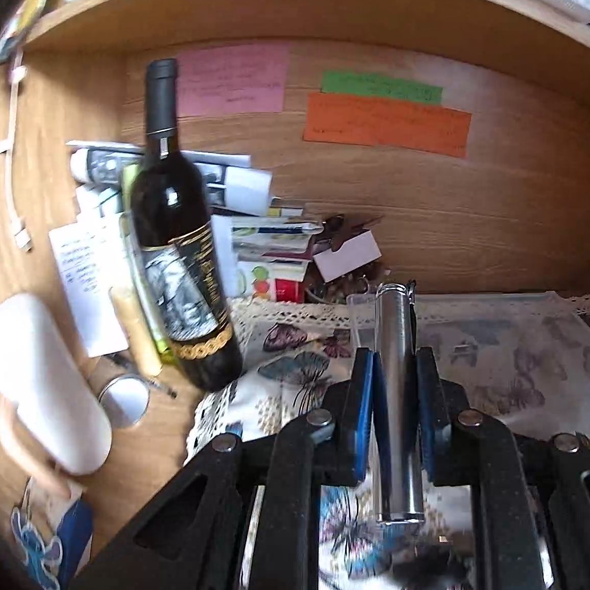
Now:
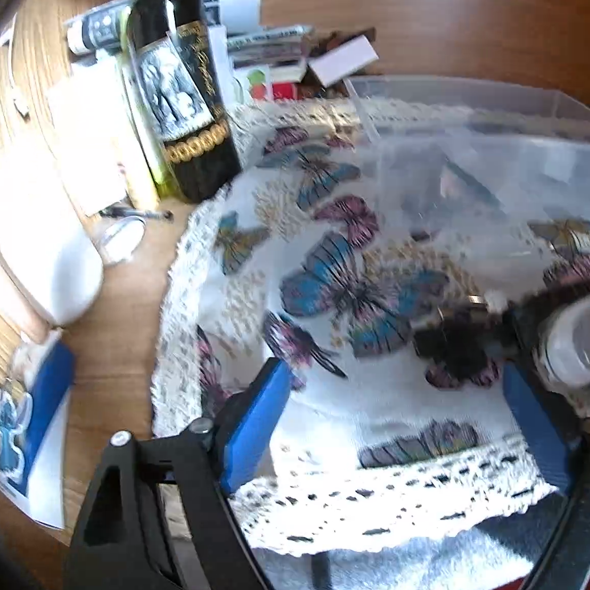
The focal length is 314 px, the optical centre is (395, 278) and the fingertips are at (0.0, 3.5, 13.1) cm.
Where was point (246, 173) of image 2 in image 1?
[249, 376]
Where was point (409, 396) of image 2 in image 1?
out of view
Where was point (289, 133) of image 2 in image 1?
[289, 333]
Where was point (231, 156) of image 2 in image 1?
[233, 354]
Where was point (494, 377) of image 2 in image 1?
out of view
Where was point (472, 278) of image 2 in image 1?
[444, 518]
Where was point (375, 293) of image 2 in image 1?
[365, 530]
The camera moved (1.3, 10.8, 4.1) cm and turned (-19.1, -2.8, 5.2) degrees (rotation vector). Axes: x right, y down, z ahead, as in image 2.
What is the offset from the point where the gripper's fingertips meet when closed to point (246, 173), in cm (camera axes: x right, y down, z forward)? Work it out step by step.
In image 1: (249, 376)
Lens distortion: too large to triangulate
Depth by eye ≈ 24.8 cm
Right of the camera ≈ -13.4 cm
Down from the camera ≈ -9.5 cm
Offset = (right, down, depth) - fingertips = (-13.4, -9.5, 24.8) - (0.0, 3.5, 13.1) = (-13.4, -13.0, 11.7) cm
Between the fingers? no
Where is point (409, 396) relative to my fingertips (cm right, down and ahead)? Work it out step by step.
In image 1: out of view, so can't triangulate
Depth by eye ≈ 13.9 cm
Right of the camera ≈ 0.6 cm
Down from the camera ≈ 5.5 cm
Offset = (right, down, depth) - fingertips = (0.6, 5.5, 13.9) - (0.0, 3.5, 13.1) = (0.6, 2.0, 0.8) cm
Between the fingers? no
